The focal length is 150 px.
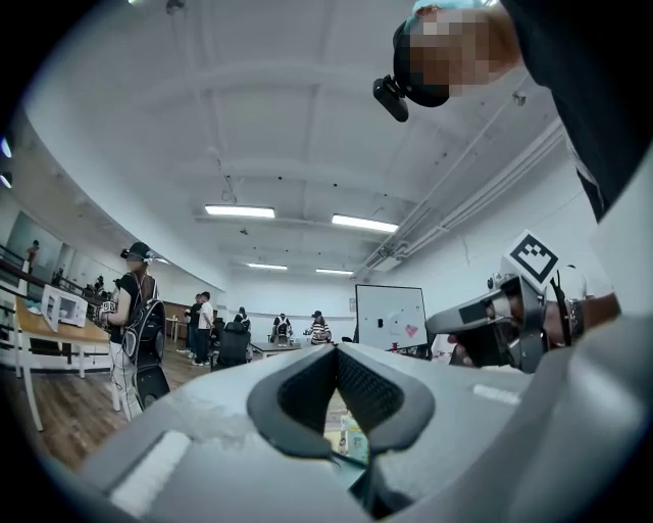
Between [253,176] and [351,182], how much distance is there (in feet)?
5.86

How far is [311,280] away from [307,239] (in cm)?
199.0

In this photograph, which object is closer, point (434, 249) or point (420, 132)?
point (420, 132)

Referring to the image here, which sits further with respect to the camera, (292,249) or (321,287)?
(321,287)

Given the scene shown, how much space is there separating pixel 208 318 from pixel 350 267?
428.0 cm

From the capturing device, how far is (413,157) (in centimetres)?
209.6

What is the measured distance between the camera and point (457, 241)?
98.79 inches

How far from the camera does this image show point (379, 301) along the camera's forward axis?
1992 millimetres

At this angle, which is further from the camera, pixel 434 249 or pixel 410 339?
pixel 434 249

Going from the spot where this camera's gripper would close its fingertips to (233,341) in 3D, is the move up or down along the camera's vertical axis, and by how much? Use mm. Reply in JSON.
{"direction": "down", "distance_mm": 1117}

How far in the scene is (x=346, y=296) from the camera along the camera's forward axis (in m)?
5.67

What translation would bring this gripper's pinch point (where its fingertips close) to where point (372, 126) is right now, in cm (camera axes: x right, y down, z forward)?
(60.4, -205.2, 161.0)

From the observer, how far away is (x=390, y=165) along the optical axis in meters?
2.30

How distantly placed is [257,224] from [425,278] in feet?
13.47

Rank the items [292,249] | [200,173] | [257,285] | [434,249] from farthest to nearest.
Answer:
[257,285]
[292,249]
[434,249]
[200,173]

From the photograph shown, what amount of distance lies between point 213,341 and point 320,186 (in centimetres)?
551.4

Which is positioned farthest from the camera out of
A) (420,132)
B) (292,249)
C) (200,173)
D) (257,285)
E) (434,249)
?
(257,285)

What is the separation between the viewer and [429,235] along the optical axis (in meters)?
2.55

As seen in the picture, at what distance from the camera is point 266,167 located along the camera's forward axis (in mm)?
2169

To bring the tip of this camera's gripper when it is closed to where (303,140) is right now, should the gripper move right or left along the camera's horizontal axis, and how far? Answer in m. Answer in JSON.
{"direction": "left", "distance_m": 0.413}

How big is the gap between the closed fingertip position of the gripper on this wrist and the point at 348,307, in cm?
567.9

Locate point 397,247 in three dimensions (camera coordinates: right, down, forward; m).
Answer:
(1.655, -0.444, 3.606)

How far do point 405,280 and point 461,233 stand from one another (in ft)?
6.26

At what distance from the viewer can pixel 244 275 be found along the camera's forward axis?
527.7 cm

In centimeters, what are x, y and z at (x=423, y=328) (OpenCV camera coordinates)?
(140.8, 94.2, 202.0)

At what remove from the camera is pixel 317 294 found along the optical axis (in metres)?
5.55

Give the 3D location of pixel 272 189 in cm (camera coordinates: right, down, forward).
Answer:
(-111.8, -149.3, 273.9)
